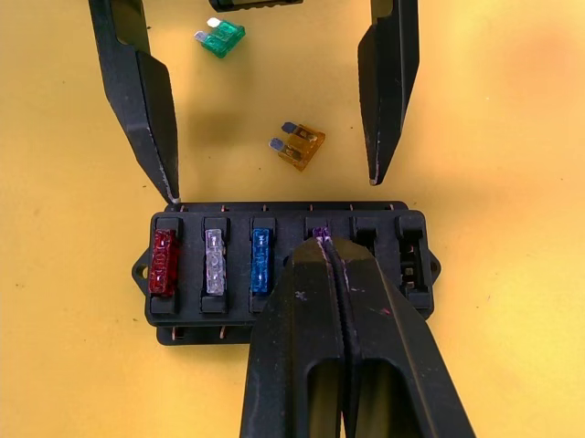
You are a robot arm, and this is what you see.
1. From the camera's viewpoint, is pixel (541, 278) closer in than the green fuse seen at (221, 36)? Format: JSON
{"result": true}
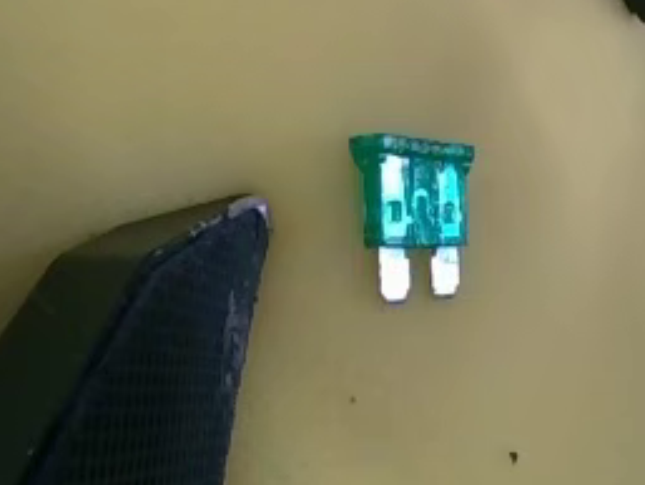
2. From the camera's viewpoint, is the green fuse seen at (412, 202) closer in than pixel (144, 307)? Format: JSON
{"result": false}
